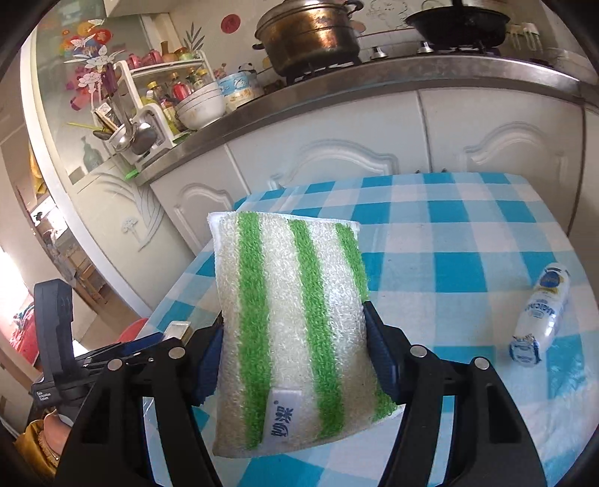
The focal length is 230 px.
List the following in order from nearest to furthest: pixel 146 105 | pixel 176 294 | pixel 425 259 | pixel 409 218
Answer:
pixel 425 259 < pixel 409 218 < pixel 176 294 < pixel 146 105

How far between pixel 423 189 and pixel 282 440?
0.367 meters

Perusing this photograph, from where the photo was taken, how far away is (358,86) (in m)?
0.292

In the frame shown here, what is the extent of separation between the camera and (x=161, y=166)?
0.551 metres

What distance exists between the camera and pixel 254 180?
0.518 metres

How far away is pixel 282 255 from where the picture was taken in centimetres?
11.1

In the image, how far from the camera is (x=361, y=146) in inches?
15.21

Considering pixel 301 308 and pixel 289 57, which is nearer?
pixel 301 308

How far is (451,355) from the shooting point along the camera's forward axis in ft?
0.453

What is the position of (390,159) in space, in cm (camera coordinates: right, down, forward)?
(16.6, -16.4, 38.2)

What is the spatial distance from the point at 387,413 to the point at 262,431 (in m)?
0.057

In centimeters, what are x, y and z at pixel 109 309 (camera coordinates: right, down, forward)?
(-198.3, 63.3, 170.2)

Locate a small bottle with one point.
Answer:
(539, 315)

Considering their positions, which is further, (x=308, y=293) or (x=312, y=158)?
(x=312, y=158)

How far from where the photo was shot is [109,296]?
74.81 inches

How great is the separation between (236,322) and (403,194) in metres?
0.325

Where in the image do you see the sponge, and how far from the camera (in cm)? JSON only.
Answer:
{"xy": [288, 330], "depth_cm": 9.1}

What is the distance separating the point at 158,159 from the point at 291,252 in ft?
2.202

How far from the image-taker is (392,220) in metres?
0.291
